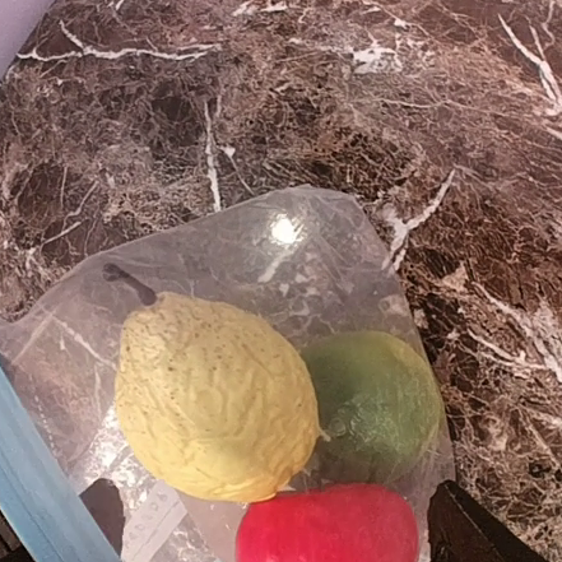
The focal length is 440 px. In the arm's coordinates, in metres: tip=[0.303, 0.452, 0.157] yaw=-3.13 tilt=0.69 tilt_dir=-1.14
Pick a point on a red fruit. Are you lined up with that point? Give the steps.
Red fruit: at (342, 537)
Spot straight below the gripper: (361, 424)
Error right in the picture ≈ 0.008 m (as if seen from straight overhead; perspective puts the point's pixel left of the landing spot)
Error up in the picture ≈ -0.027 m
Picture right, in the arm's axes = (cos(yaw), sin(yaw)) = (cos(-3.13), sin(-3.13)) = (-1.000, -0.012)
Picture up, in the arm's axes = (-sin(yaw), cos(yaw)) = (0.012, -1.000)
Move = error right · picture right + error up · picture up = 0.008 · (-1.000, -0.012) + (-0.027) · (0.012, -1.000) = (-0.008, 0.027) m
New position = tip + move = (0.303, 0.452) + (-0.008, 0.027) = (0.295, 0.479) m
Length of the move = √((-0.008)² + 0.027²) = 0.028 m
Lined up (within 0.02 m)? 0.028 ≥ 0.02, so no
